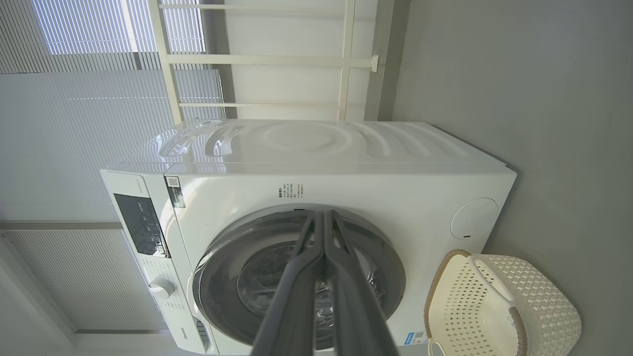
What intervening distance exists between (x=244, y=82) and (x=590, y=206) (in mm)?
1179

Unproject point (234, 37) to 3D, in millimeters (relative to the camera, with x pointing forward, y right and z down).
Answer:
(1039, -355, -612)

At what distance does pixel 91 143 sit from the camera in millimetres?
1118

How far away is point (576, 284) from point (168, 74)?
127.0 centimetres

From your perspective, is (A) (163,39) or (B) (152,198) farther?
(A) (163,39)

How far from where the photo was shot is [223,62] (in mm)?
1012

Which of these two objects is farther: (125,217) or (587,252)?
(125,217)

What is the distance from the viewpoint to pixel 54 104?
1.045 meters

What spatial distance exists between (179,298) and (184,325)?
3.52 inches

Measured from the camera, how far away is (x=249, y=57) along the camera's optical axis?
104.6cm

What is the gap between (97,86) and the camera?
102.3 cm

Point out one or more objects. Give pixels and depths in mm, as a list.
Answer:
- white railing (266, 60): 1067 mm

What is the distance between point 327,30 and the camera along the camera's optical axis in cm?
106.5

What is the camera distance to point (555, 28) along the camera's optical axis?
400mm

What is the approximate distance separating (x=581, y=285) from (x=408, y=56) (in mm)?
914

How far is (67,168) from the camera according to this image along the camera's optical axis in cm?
117.5

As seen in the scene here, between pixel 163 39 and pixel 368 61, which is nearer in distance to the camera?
pixel 163 39

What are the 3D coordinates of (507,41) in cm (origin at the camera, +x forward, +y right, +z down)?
(50.0, 40.7, -29.2)
